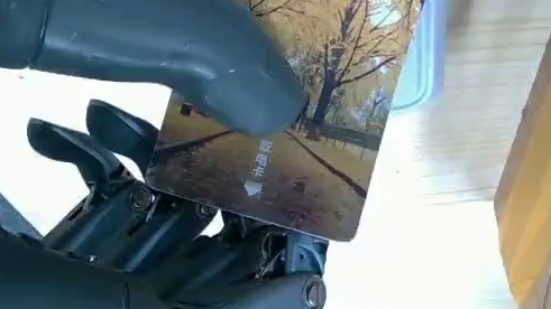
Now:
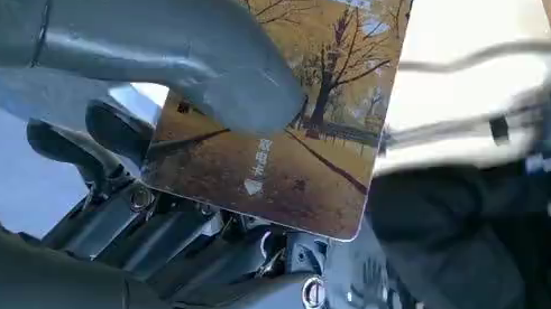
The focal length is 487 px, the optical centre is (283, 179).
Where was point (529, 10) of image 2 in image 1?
[507, 300]
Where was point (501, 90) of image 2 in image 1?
out of view
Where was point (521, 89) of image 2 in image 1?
out of view
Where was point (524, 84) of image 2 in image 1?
out of view
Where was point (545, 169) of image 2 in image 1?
out of view
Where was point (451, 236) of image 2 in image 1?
out of view
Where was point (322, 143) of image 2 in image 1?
moved
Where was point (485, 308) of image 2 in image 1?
out of view
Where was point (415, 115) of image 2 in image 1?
out of view
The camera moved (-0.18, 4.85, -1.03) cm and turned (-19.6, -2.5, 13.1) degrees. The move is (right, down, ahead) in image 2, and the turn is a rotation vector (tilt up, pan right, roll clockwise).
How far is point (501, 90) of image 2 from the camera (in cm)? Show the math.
Match in image 1: out of view, so can't triangulate
Estimated depth ≈ 43.1 cm
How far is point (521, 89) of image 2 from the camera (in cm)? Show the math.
Match in image 1: out of view, so can't triangulate
Estimated depth ≈ 43.3 cm
